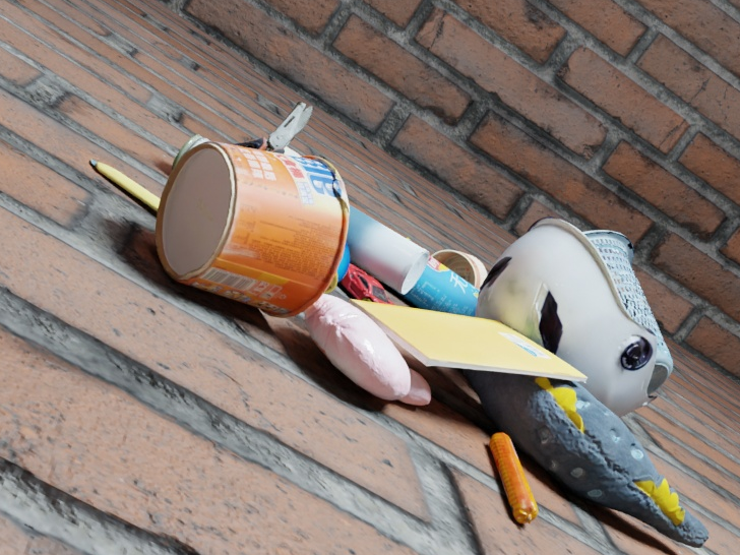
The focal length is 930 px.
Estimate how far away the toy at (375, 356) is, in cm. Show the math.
Opposite edges: (318, 299), (424, 406)
Physical size: about 13.7 cm
Size in pixels = sqrt((424 - 318)^2 + (406 - 299)^2) = 151 px
Depth = focal length * physical size / size in pixels = 930 * 13.7 / 151 = 84.4 cm
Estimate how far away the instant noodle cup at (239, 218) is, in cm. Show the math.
Opposite edges: (155, 229), (348, 229)
Physical size: about 16.7 cm
Size in pixels = 348 - 155 = 193 px
Depth = focal length * physical size / size in pixels = 930 * 16.7 / 193 = 80.5 cm
